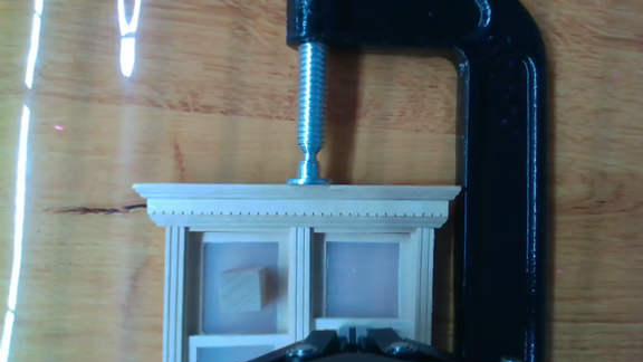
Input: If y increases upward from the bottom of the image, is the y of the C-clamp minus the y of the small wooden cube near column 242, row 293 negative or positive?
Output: positive
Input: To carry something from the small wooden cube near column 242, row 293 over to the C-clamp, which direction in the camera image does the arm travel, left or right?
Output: right
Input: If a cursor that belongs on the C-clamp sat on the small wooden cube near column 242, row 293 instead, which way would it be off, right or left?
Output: left
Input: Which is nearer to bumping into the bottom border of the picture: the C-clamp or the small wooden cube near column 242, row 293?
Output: the small wooden cube
